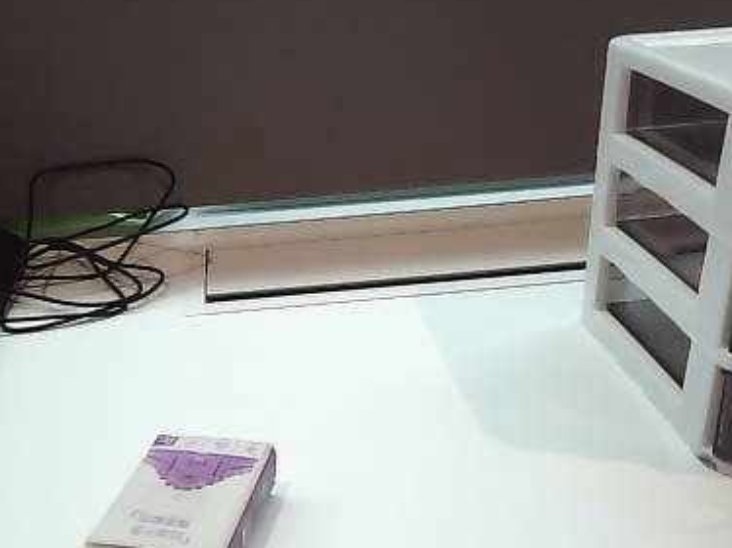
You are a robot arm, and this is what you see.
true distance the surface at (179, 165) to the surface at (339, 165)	12.0 centimeters
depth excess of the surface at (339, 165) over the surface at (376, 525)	31.2 centimeters
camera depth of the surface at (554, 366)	48.4 centimeters
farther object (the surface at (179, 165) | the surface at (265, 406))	The surface at (179, 165)
